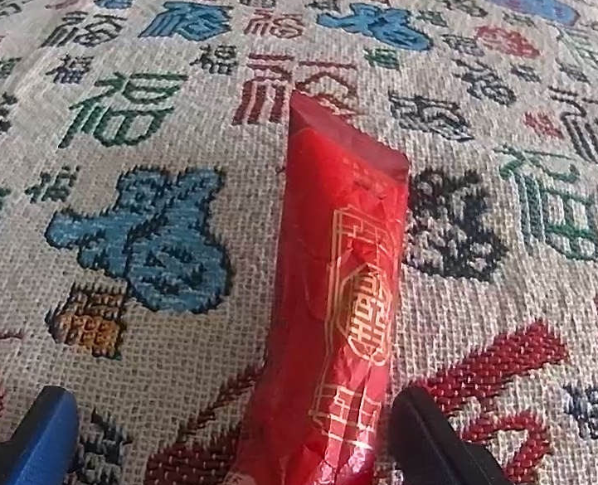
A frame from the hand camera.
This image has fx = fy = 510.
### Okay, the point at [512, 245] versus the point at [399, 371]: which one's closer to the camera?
The point at [399, 371].

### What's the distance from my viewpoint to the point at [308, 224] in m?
0.115m.

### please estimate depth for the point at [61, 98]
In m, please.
0.192m.

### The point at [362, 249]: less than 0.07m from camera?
No.

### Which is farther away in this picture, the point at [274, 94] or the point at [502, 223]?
The point at [274, 94].

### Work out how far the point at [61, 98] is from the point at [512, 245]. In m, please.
0.182m.

